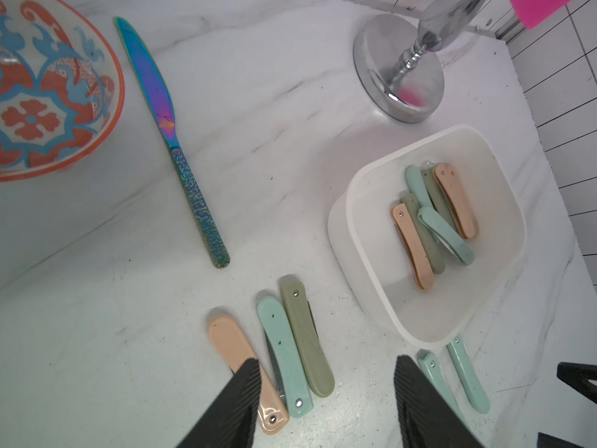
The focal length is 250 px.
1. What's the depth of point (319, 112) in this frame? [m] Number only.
0.291
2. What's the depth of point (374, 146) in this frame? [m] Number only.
0.311
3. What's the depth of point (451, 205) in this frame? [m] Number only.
0.317
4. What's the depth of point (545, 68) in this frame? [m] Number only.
0.494
